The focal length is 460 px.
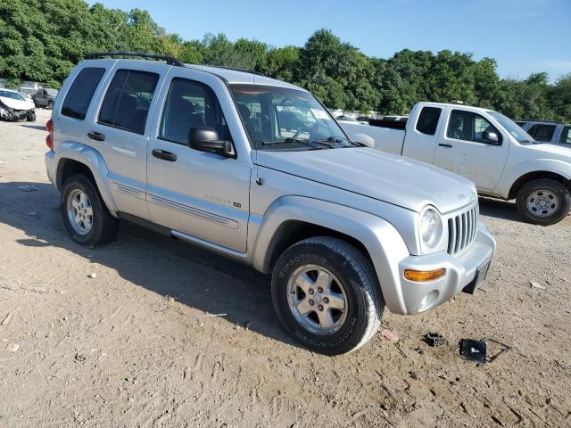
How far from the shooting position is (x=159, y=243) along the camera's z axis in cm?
532

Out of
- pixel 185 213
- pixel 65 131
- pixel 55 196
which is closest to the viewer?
pixel 185 213

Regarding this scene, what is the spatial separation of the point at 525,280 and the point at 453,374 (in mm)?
2460

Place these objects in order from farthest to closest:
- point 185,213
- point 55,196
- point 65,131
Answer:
point 55,196 > point 65,131 > point 185,213

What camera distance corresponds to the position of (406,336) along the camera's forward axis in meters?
3.71

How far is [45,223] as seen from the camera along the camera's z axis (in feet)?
18.8

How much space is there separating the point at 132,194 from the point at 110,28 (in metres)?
51.6

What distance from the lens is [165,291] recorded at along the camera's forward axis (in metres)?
4.15

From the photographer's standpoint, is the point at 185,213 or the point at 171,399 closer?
the point at 171,399

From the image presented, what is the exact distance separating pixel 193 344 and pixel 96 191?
2.26 m

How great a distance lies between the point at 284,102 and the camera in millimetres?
4254

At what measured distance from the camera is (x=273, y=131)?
3.89 metres

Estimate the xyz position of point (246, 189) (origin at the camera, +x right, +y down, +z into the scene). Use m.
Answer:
(-0.30, -0.19, 3.54)

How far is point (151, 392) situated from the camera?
281 centimetres

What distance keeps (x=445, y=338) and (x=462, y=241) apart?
85 cm

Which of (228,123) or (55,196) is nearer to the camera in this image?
(228,123)

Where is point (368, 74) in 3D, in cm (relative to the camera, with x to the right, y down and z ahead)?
(955, -1616, 5322)

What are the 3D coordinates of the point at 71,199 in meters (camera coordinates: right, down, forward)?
(-2.35, -0.16, 5.06)

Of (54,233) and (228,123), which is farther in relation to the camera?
(54,233)

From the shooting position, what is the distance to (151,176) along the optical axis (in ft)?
13.6

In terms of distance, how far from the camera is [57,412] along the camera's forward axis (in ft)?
8.50

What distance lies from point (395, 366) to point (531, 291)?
2.42 metres

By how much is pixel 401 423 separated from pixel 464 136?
6798 mm
